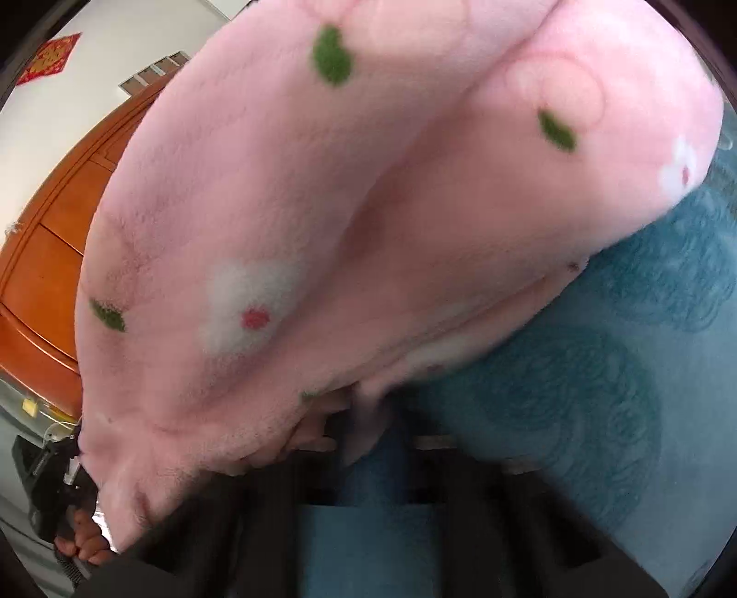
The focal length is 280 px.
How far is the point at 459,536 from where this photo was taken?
0.143 feet

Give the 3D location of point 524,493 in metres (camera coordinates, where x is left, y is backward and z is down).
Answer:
(-0.039, -0.052, 0.044)

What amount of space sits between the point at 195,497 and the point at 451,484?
6.6 cm

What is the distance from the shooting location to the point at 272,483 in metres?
0.06

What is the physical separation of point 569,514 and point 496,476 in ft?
0.08

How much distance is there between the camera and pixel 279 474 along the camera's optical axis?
0.210 ft

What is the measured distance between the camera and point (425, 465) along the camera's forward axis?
7.0 centimetres

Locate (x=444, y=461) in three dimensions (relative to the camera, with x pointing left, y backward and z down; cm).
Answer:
(-2.1, -6.8, 3.9)

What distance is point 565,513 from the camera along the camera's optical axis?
0.04m

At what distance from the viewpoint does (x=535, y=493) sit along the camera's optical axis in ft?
0.17

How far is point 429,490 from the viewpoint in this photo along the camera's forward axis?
64mm

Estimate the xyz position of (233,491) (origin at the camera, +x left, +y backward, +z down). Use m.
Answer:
(0.033, -0.055, 0.043)

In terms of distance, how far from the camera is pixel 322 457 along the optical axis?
7.2cm

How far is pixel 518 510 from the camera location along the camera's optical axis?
0.05m
